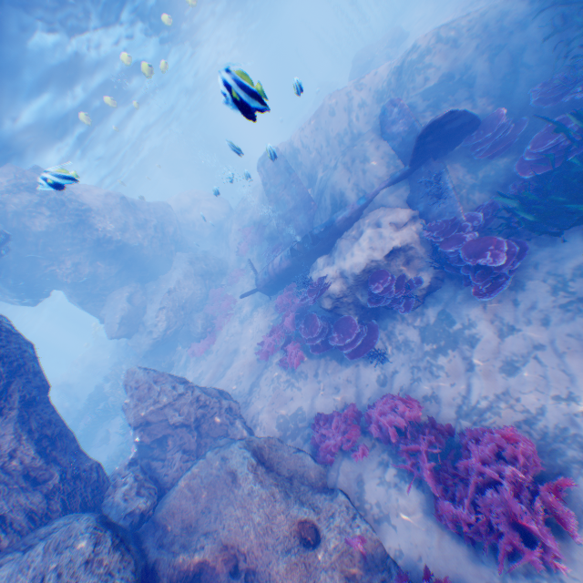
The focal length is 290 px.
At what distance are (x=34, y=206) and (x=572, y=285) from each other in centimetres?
2082

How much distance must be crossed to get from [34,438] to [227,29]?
132ft

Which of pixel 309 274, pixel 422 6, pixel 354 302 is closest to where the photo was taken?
pixel 354 302

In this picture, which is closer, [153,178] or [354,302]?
[354,302]

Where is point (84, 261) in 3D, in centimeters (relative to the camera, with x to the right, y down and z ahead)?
(-1205, -172, 1695)

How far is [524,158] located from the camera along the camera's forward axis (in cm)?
741

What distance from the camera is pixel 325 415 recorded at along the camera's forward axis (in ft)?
28.1

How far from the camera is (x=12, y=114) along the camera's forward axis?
12.4m

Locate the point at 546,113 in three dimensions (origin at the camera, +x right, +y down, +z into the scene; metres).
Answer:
(6.72, -4.70, 7.70)

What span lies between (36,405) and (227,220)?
72.1 ft

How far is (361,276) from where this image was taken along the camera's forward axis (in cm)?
893

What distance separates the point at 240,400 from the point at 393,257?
7745 millimetres

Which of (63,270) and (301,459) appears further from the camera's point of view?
(63,270)

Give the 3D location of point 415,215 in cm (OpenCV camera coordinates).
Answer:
(386, -236, 905)

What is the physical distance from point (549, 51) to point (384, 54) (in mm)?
20111

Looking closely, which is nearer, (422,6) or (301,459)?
(301,459)

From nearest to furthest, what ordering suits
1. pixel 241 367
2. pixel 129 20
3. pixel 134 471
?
pixel 134 471
pixel 241 367
pixel 129 20

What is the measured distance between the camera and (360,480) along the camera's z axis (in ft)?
21.5

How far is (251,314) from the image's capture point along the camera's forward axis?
1606cm

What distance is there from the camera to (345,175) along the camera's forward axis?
10.7 metres

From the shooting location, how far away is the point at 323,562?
528 cm

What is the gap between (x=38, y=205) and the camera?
47.8 ft

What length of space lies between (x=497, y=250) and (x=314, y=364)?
650 cm
